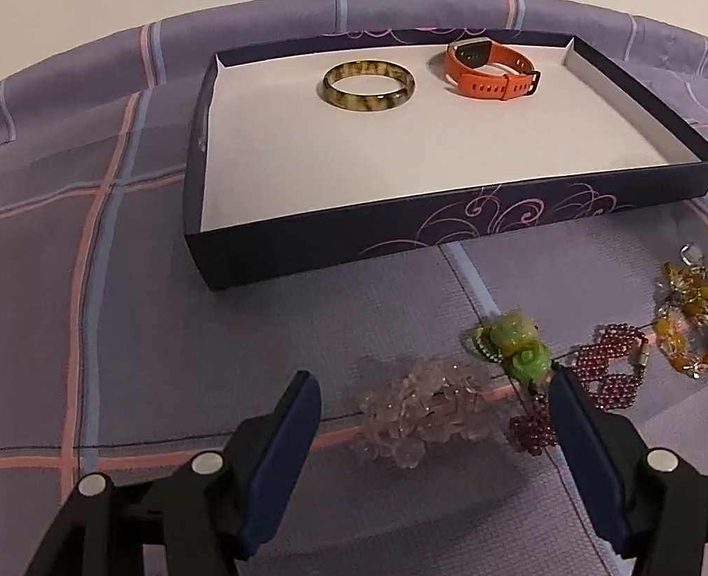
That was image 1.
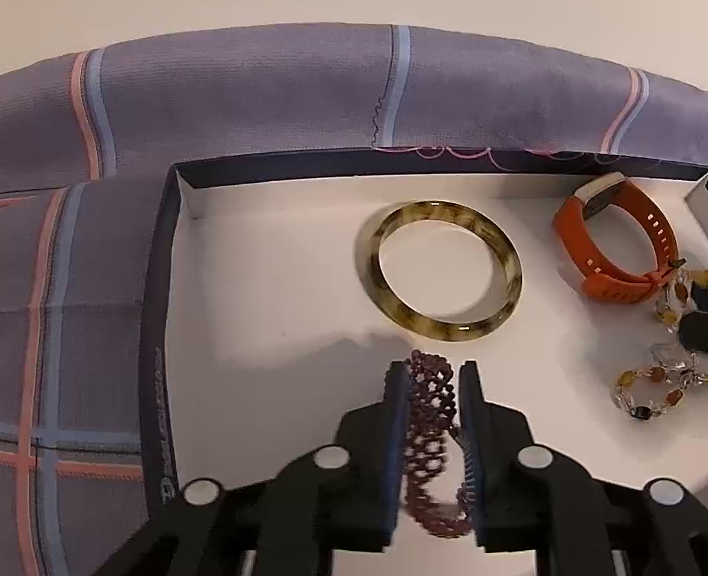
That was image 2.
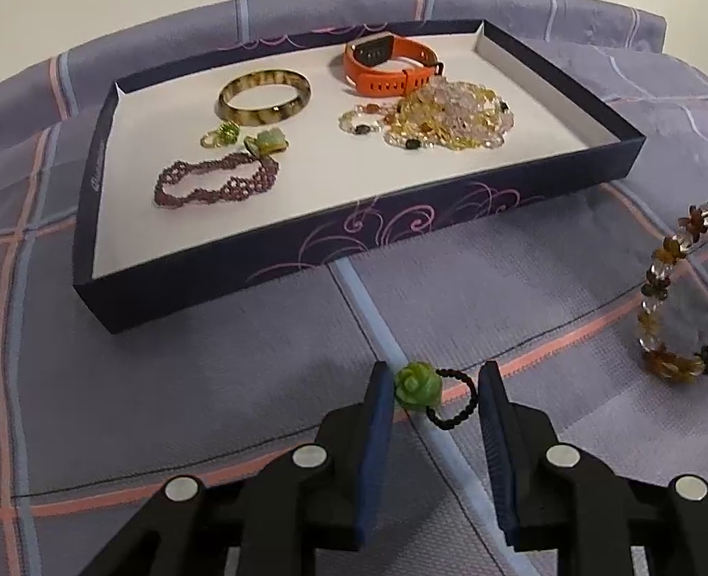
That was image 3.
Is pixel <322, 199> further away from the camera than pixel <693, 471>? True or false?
True
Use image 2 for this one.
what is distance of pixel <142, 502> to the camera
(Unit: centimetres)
Looks like 11.5 cm.
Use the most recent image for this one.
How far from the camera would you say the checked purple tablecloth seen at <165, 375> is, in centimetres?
About 15.1 cm from the camera.
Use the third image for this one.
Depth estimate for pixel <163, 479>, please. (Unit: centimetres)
Approximately 12.6 cm.
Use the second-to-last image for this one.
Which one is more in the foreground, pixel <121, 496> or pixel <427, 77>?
Pixel <121, 496> is nearer.
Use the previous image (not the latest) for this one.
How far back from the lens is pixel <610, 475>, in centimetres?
12.7 cm, roughly.
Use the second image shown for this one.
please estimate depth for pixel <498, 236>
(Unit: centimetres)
The camera is 17.0 cm from pixel <498, 236>.
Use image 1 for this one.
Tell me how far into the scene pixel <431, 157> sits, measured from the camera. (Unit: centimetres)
Roughly 22.0 cm.
